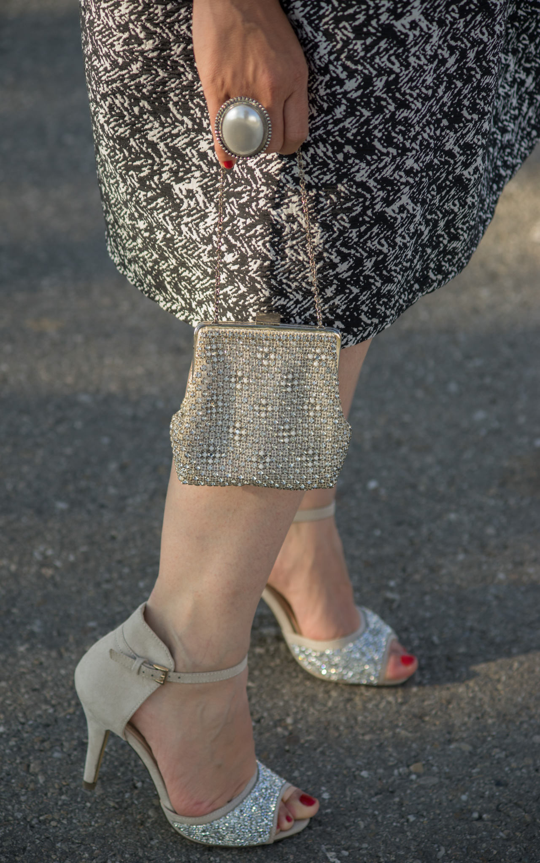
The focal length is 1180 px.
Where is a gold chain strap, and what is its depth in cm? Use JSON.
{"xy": [309, 238], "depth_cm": 82.1}
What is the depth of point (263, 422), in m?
0.833
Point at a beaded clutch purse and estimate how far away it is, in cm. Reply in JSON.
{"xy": [261, 399], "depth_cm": 83.4}
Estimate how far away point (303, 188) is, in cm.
80.9
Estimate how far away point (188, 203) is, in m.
0.844
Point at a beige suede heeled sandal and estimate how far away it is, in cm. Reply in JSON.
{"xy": [120, 700], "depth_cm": 93.7}
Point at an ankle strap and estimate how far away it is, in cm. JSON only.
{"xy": [173, 676], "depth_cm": 92.1}
